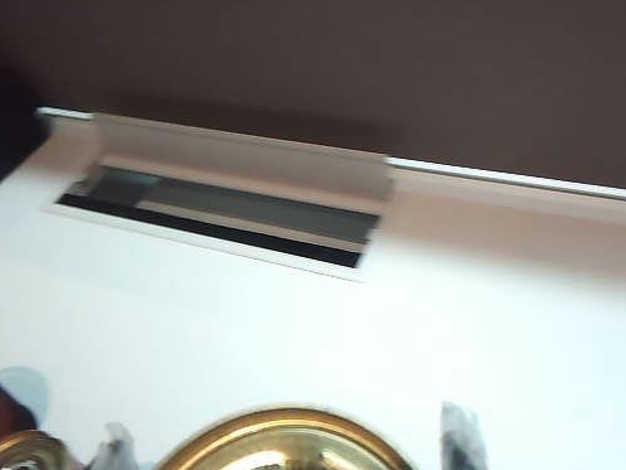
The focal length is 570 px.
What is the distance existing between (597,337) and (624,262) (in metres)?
0.082

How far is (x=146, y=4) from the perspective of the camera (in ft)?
1.839

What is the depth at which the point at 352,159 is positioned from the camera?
55.8cm

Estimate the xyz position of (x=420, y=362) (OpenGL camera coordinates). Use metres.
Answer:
(0.085, -0.101, -0.453)

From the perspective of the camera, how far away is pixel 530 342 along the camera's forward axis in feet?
1.466

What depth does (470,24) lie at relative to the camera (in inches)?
17.35

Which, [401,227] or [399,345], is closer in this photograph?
[399,345]

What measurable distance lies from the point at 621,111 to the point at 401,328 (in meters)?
0.248

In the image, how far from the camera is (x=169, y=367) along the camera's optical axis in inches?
19.43

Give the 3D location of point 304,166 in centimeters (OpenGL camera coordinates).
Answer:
(-0.9, 7.1, -59.4)

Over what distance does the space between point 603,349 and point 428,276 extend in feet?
0.490

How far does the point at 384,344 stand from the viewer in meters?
0.469

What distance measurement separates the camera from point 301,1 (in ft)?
1.597

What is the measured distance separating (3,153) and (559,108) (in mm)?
629

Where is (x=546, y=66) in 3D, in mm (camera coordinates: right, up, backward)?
(183, 133, -442)

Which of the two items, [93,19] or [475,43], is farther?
[93,19]

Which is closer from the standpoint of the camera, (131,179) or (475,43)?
(475,43)

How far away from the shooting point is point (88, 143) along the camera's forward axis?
0.744m

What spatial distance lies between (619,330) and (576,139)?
163 mm

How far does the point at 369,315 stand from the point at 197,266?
0.599 ft

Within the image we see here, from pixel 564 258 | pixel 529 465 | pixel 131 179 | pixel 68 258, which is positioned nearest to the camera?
pixel 529 465

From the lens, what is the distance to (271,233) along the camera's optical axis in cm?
57.9

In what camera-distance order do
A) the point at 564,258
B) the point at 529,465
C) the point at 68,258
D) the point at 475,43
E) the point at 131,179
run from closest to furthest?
the point at 529,465 < the point at 475,43 < the point at 564,258 < the point at 68,258 < the point at 131,179
